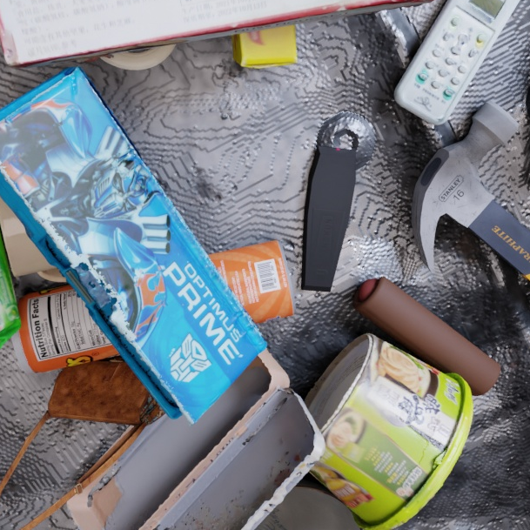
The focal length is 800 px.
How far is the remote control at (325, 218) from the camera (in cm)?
66.5
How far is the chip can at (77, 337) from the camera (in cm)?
63.1
